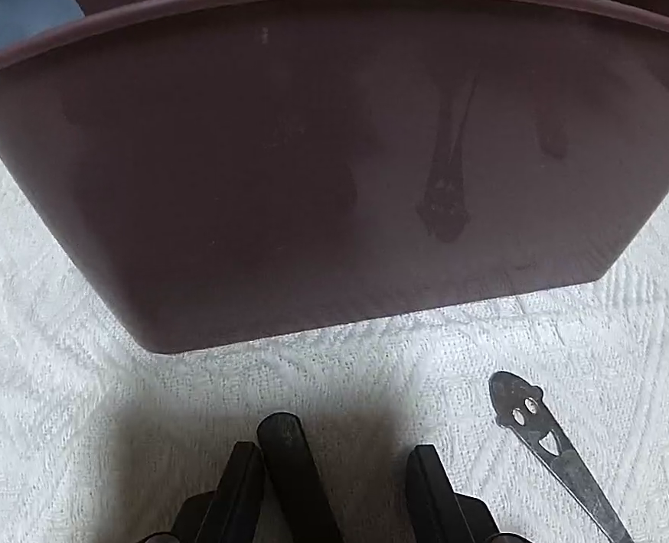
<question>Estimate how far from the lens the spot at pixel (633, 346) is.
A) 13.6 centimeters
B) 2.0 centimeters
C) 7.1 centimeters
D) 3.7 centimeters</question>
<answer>A)</answer>
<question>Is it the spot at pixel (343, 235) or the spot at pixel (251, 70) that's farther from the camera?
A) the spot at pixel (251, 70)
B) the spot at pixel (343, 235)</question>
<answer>B)</answer>
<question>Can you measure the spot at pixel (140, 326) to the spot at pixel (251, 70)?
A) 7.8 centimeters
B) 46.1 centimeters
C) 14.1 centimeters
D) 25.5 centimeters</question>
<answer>A)</answer>
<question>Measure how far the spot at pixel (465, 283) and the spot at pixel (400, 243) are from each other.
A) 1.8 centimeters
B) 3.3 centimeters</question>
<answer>B)</answer>
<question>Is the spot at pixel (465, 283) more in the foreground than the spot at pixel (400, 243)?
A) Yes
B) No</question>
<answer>B)</answer>
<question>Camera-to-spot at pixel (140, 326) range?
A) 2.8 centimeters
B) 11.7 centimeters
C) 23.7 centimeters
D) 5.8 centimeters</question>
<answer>B)</answer>
